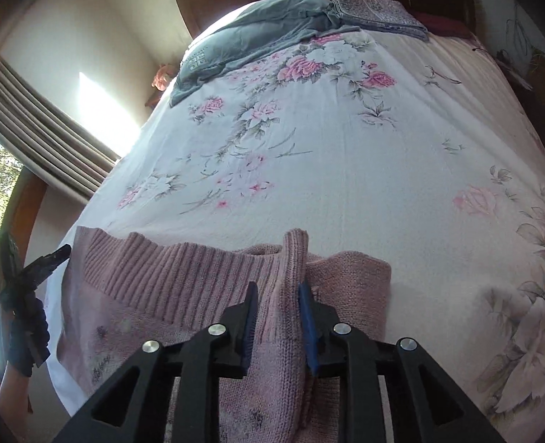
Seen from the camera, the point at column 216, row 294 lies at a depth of 160 millimeters.
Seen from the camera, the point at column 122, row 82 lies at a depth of 1079 millimeters.
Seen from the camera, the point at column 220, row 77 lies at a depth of 710 millimeters.
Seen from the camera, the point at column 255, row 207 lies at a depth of 365 millimeters.
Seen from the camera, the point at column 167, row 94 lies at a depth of 842 millimeters.
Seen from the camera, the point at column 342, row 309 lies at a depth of 129 millimeters.
